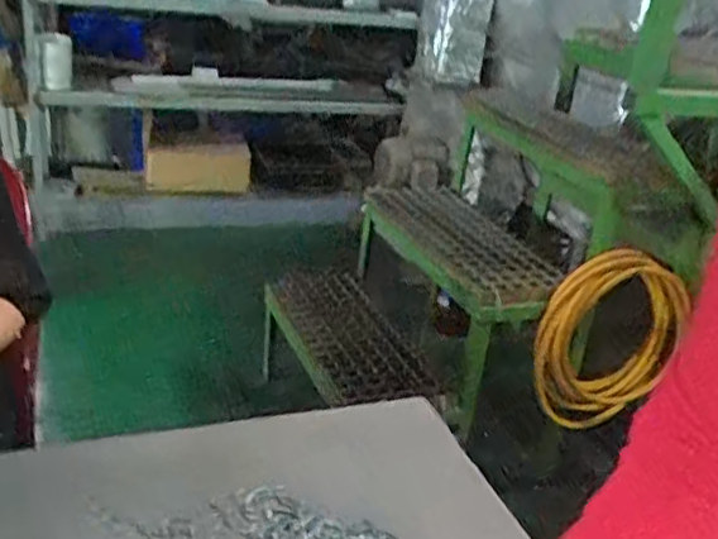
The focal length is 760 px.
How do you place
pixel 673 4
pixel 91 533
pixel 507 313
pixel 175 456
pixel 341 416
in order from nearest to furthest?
pixel 91 533 → pixel 175 456 → pixel 341 416 → pixel 673 4 → pixel 507 313

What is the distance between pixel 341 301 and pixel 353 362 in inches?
10.06

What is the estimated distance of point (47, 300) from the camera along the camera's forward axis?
1.152 m

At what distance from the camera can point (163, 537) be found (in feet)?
2.301

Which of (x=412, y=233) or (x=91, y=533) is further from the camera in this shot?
(x=412, y=233)

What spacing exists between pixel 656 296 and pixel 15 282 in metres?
1.339

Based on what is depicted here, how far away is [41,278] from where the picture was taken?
1.098m

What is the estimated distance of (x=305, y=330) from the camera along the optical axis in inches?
92.22

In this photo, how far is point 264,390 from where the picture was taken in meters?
2.465

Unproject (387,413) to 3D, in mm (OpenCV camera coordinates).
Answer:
(37, 189, 996)

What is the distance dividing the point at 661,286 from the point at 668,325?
0.306 feet

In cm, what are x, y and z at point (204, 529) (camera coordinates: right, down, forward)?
(-14.5, 24.4, 71.1)

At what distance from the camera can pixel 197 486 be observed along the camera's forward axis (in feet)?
2.805

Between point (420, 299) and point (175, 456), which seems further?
point (420, 299)

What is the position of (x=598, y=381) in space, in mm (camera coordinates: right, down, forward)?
(578, 270, 1826)

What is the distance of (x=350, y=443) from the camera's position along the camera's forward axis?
38.51 inches

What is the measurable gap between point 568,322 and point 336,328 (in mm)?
981

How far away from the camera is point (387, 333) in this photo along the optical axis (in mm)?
2667

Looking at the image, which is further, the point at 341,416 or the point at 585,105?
the point at 585,105

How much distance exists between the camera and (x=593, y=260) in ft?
5.352

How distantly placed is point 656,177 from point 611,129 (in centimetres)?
96.8

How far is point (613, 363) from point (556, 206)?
801 millimetres

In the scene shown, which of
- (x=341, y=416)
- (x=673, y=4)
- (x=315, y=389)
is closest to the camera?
(x=341, y=416)
